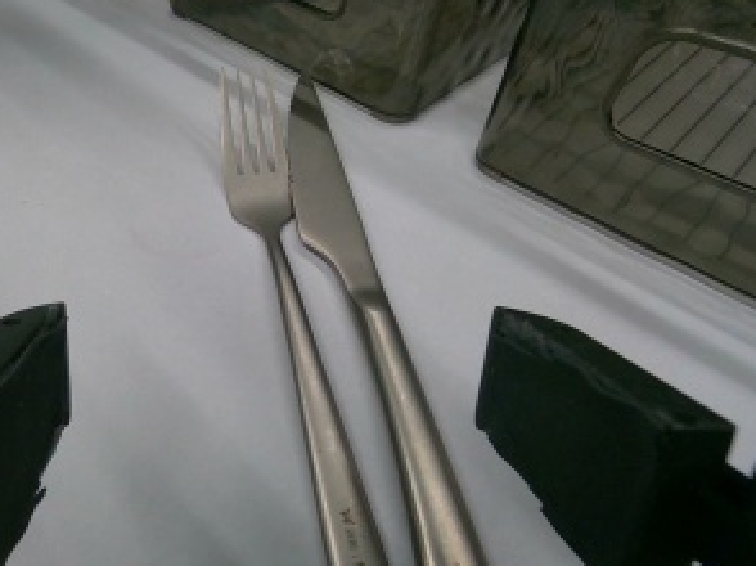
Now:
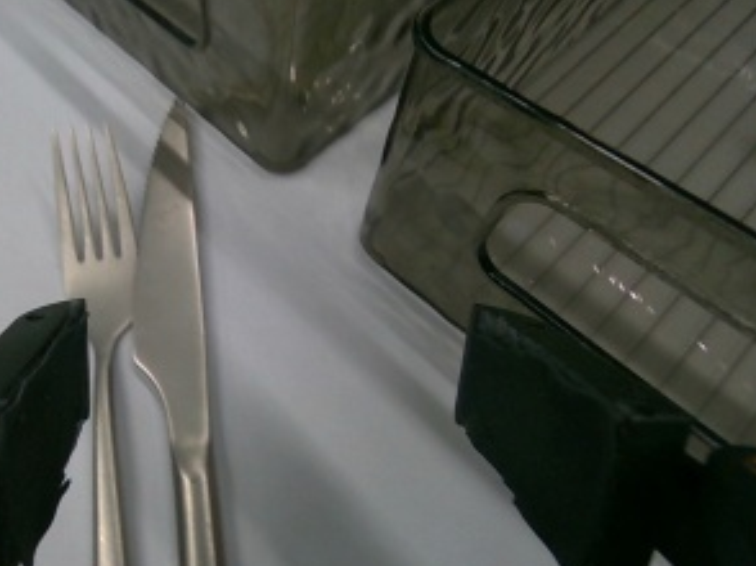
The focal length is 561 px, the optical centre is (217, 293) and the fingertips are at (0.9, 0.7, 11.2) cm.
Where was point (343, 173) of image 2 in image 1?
[451, 123]
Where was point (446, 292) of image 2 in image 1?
[567, 186]
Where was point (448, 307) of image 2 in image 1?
[570, 197]
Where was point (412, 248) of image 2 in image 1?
[530, 157]
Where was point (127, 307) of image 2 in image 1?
[285, 205]
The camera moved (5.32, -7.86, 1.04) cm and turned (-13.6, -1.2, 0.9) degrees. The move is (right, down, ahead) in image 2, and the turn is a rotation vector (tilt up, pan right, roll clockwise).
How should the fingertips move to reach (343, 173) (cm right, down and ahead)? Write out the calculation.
Same point in image 1: (451, 123)
Lens distortion: small
With the camera's turn undone = (451, 123) rotated by (13.6, 1.2, -0.9) degrees = (488, -44)
Shift in y = -44 - 173 = -217 px
Pixels from centre = -44 - 293 = -337 px
Depth = (focal length * move down - pixels from centre * move ahead) / shift = (561 * (-7.86) - (-337) * 1.04) / (-217) = (-4409.46 - (-350.48)) / (-217) = -4058.98 / (-217) = 18.7 cm
Right of the camera = (x - centre x) * depth / focal length = (343 - 217) * 18.7 / 561 = 4.2 cm
Down from the camera = (y - centre y) * depth / focal length = (173 - 293) * 18.7 / 561 = -4.0 cm
From the fingertips = (right, down, depth) - fingertips = (4.2, -4.0, 18.7) - (0.9, 0.7, 11.2) = (3.3, -4.7, 7.5) cm
Between the fingers? no
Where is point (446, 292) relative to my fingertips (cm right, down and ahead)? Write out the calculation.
Same point in image 1: (567, 186)
Lens distortion: small
With the camera's turn undone = (567, 186) rotated by (13.6, 1.2, -0.9) degrees = (610, 29)
Shift in y = 29 - 292 = -263 px
Pixels from centre = 29 - 293 = -264 px
Depth = (focal length * move down - pixels from centre * move ahead) / shift = (561 * (-7.86) - (-264) * 1.04) / (-263) = (-4409.46 - (-274.56)) / (-263) = -4134.9 / (-263) = 15.7 cm
Right of the camera = (x - centre x) * depth / focal length = (446 - 217) * 15.7 / 561 = 6.4 cm
Down from the camera = (y - centre y) * depth / focal length = (292 - 293) * 15.7 / 561 = 0.0 cm
From the fingertips = (right, down, depth) - fingertips = (6.4, 0.0, 15.7) - (0.9, 0.7, 11.2) = (5.5, -0.7, 4.5) cm
Between the fingers? no
